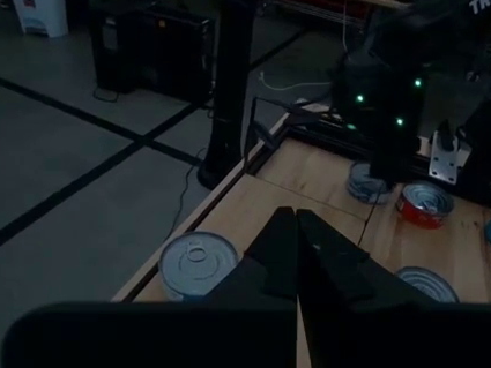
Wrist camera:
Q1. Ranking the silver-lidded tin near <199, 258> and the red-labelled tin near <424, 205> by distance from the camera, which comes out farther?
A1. red-labelled tin

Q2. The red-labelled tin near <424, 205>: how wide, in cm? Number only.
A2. 7.8

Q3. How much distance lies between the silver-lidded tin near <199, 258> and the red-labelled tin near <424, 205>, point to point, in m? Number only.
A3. 0.375

